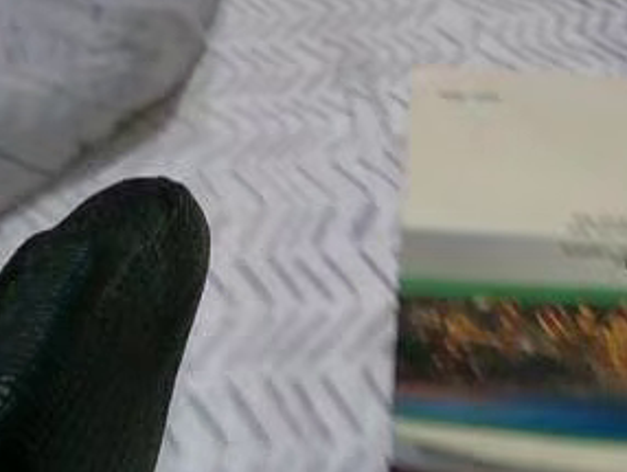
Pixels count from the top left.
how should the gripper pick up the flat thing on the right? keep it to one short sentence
grip it gently by an edge and lift slowly so it doesn't bend or crease.

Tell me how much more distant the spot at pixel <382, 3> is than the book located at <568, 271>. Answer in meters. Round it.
About 0.20 meters

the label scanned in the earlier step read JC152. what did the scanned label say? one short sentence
the scanned label said JC152.

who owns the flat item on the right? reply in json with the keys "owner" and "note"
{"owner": null, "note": "can't tell who owns it from the photo"}

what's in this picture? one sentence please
a blurry close-up of a white surface with a zigzag pattern, with a dark rounded finger-like thing at the lower left, a pale grey shape at the top left and a flat cream item with coloured bands on the right.

